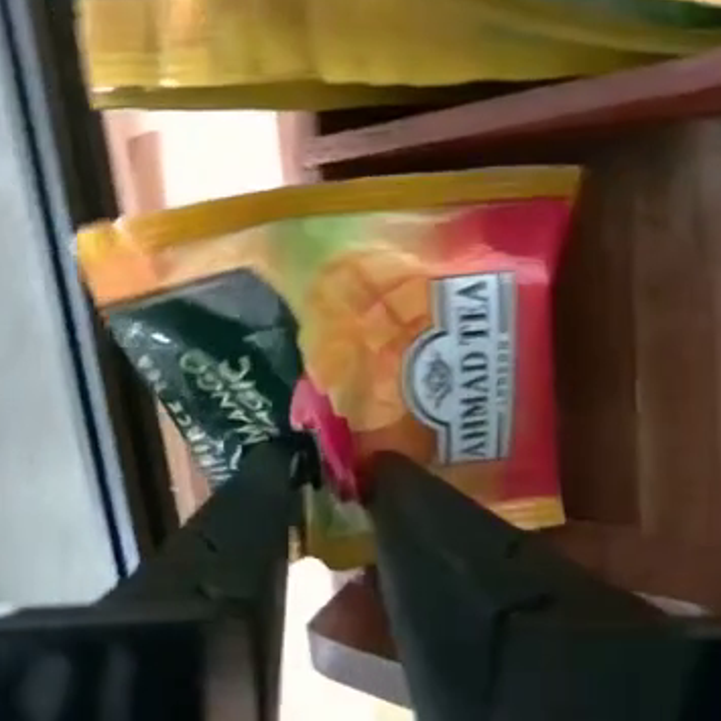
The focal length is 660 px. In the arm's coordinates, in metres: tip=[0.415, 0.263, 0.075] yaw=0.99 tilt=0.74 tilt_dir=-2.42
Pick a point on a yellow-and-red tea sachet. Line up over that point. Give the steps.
Yellow-and-red tea sachet: at (437, 376)
Going straight down, the gripper lands at: (338, 476)
Offset right in the picture ≈ 0.010 m
Offset up in the picture ≈ 0.016 m
Picture right, in the arm's axes = (cos(yaw), sin(yaw)) = (cos(0.99), sin(0.99)) = (0.549, 0.836)
Picture up, in the arm's axes = (-sin(yaw), cos(yaw)) = (-0.836, 0.549)
Move = offset right * picture right + offset up * picture up = 0.010 * (0.549, 0.836) + 0.016 * (-0.836, 0.549) = (-0.008, 0.017) m
Goal = tip + move = (0.415, 0.263) + (-0.008, 0.017) = (0.407, 0.280) m
Distance to move = sqrt((-0.008)^2 + 0.017^2) = 0.019 m
Lined up already (within 0.02 m)? 0.019 < 0.02, so yes
